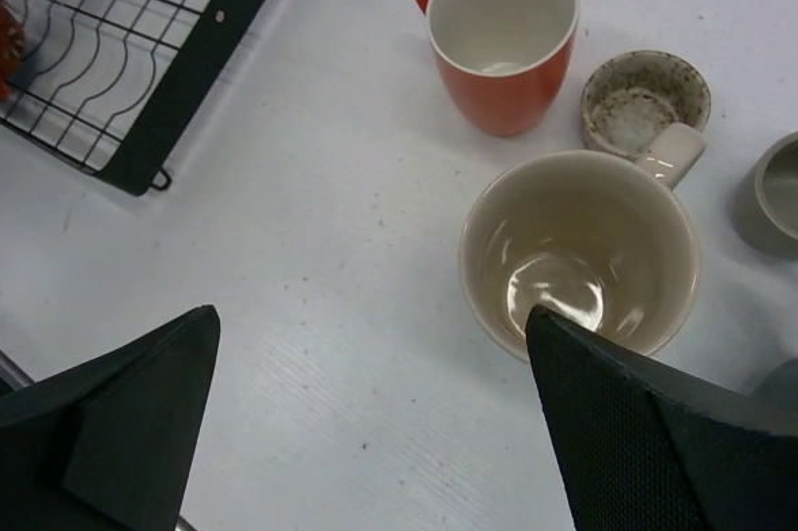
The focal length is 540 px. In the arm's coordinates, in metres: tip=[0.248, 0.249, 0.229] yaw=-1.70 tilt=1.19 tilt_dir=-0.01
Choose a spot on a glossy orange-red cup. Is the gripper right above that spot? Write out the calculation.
Glossy orange-red cup: pixel (500, 12)
Where the gripper would land: (463, 365)
Offset right in the image ~ 0.040 m
Offset up in the image ~ 0.204 m
Image right, in the arm's axes = (cos(yaw), sin(yaw)) = (cos(-1.70), sin(-1.70)) = (-0.129, -0.992)
Image up, in the arm's axes = (-sin(yaw), cos(yaw)) = (0.992, -0.129)
Move = offset right * image right + offset up * image up = 0.040 * (-0.129, -0.992) + 0.204 * (0.992, -0.129) = (0.197, -0.066) m
Goal = tip + move = (0.248, 0.249) + (0.197, -0.066) = (0.445, 0.183) m
Distance to move = sqrt(0.197**2 + (-0.066)**2) = 0.208 m
Lined up (within 0.02 m)? 0.208 >= 0.02, so no
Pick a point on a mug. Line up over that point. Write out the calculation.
Mug: pixel (578, 232)
Where the gripper would land: (463, 365)
Offset right in the image ~ 0.071 m
Offset up in the image ~ 0.064 m
Image right, in the arm's axes = (cos(yaw), sin(yaw)) = (cos(-1.70), sin(-1.70)) = (-0.129, -0.992)
Image up, in the arm's axes = (-sin(yaw), cos(yaw)) = (0.992, -0.129)
Move = offset right * image right + offset up * image up = 0.071 * (-0.129, -0.992) + 0.064 * (0.992, -0.129) = (0.054, -0.079) m
Goal = tip + move = (0.248, 0.249) + (0.054, -0.079) = (0.302, 0.170) m
Distance to move = sqrt(0.054**2 + (-0.079)**2) = 0.096 m
Lined up to begin with (within 0.02 m)? 0.096 >= 0.02, so no
